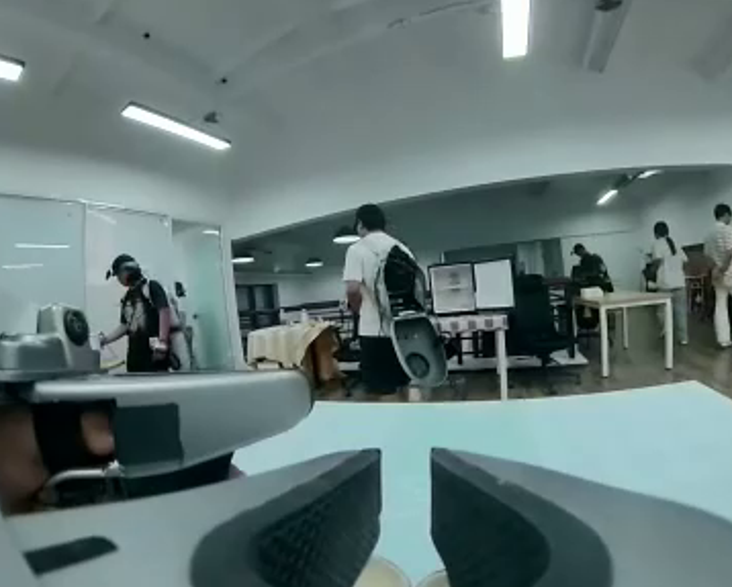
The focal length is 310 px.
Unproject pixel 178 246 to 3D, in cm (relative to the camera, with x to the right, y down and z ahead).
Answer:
(-252.2, -63.2, 386.6)

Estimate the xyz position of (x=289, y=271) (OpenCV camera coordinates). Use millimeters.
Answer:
(-1416, -415, 5646)

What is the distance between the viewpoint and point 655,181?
387.6 cm

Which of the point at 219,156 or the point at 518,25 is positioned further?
the point at 219,156

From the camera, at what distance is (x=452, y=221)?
5.130 meters

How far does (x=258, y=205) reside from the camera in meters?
4.294

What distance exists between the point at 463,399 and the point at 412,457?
7.428ft

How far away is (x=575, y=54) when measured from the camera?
2398 mm

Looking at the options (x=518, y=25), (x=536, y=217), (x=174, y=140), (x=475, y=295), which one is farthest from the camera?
(x=536, y=217)

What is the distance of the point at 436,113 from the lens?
322.3cm

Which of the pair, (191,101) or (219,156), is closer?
(191,101)

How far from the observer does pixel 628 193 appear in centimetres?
414.0

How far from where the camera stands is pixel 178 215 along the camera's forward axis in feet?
12.554

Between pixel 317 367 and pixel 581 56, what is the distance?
4.637 metres

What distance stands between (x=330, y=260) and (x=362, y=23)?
3.569 meters

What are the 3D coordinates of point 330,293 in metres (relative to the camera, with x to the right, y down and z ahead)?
(-0.625, -0.001, 5.357)

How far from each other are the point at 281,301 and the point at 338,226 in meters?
1.821

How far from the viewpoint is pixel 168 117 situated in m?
2.337

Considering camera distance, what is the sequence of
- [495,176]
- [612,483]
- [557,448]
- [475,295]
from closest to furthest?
1. [612,483]
2. [557,448]
3. [475,295]
4. [495,176]

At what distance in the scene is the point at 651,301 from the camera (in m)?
2.134

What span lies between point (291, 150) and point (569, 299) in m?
3.976

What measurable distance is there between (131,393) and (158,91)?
424.6cm

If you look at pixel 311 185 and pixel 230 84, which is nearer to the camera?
pixel 230 84
